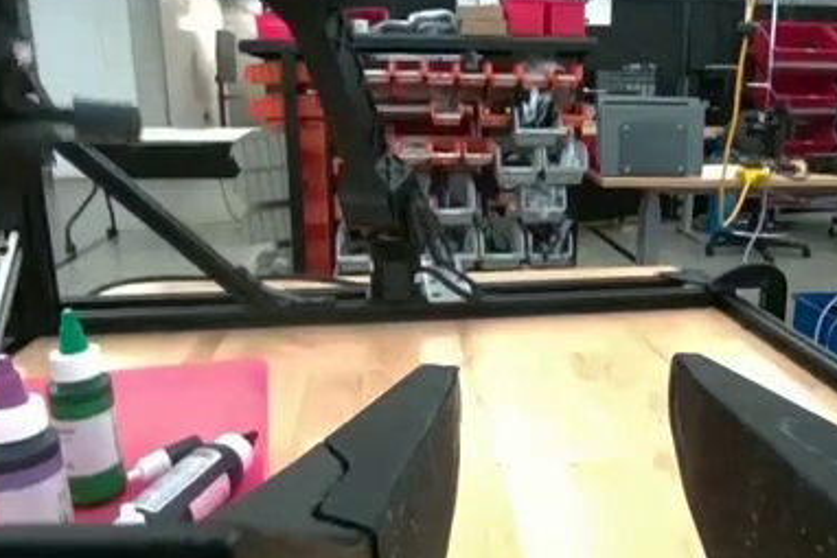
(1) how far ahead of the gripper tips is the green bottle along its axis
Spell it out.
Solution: Twenty-six centimetres
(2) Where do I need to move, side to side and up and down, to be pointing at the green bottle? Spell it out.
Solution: Twenty-five centimetres to the left, sixteen centimetres down
